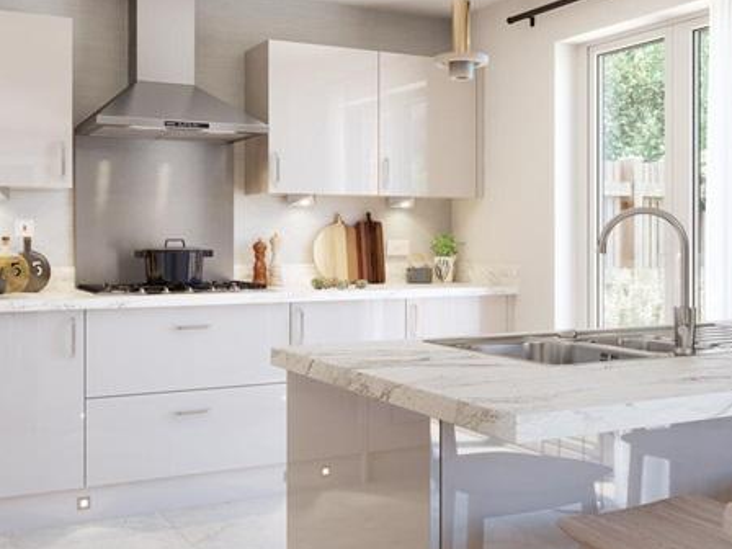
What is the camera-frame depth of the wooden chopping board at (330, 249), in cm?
498.8
